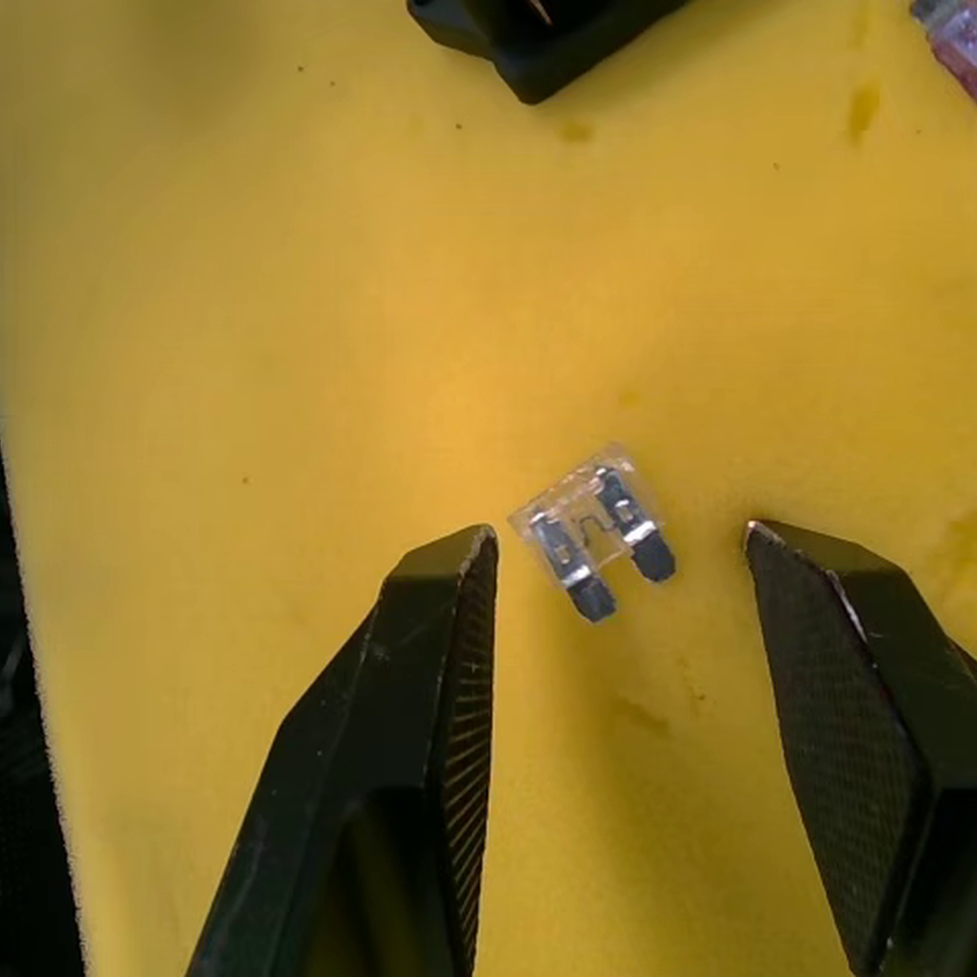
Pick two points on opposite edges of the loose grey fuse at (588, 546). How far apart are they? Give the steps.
Actual span ≈ 1.6 cm
Endpoints: (550, 571), (647, 508)
Span in pixels = √((647 − 550)² + (571 − 508)²) = 116 px
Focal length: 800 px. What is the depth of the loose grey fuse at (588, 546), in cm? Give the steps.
Distance from the camera = focal length × actual span / span in pixels = 800 × 1.6 / 116 = 11.0 cm
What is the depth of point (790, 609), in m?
0.09
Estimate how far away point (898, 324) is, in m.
0.10
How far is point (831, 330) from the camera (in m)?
0.10
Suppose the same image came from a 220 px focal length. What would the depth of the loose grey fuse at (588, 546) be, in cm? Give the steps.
Distance from the camera = focal length × actual span / span in pixels = 220 × 1.6 / 116 = 3.0 cm
